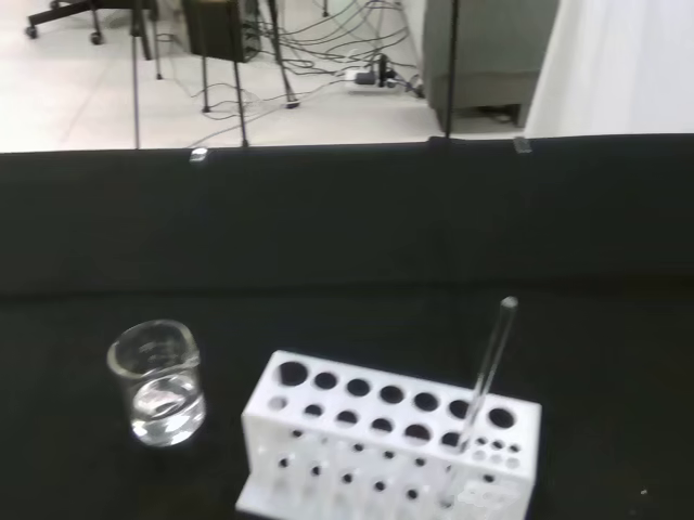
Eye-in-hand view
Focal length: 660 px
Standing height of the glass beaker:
0.095 m.
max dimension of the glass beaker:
0.113 m.
